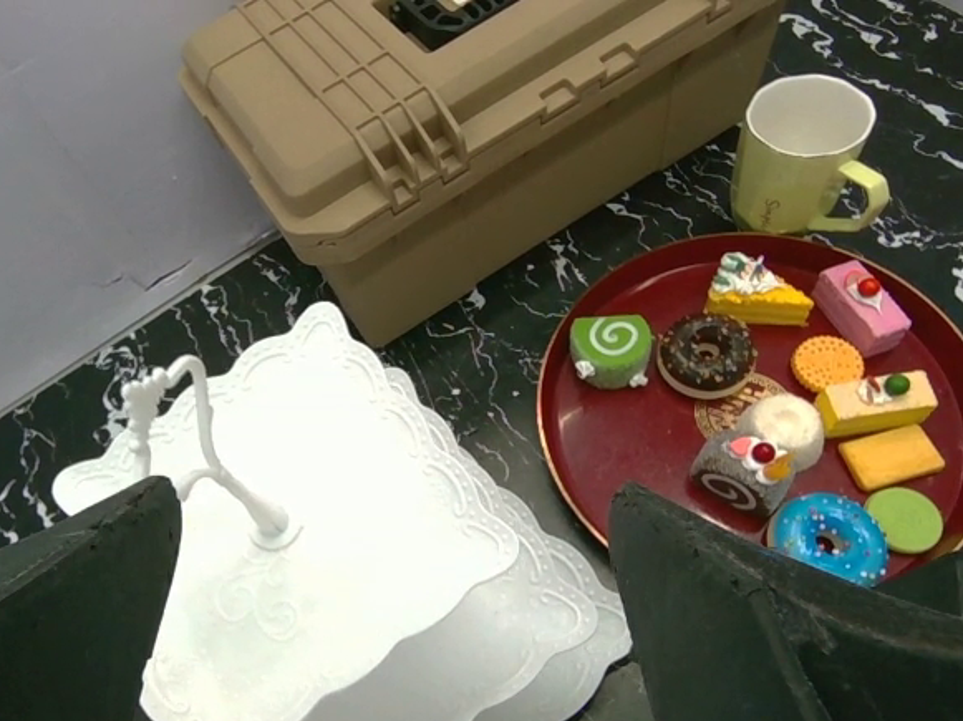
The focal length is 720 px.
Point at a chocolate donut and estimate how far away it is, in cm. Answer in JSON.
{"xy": [706, 360], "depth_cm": 52.2}
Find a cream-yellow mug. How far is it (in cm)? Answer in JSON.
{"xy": [809, 120], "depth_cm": 52.3}
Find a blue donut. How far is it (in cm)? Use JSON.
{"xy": [822, 529], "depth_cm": 45.8}
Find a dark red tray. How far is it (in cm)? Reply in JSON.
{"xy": [619, 435], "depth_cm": 54.1}
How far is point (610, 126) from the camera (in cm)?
55.1
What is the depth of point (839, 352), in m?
0.521
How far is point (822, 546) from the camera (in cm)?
45.5
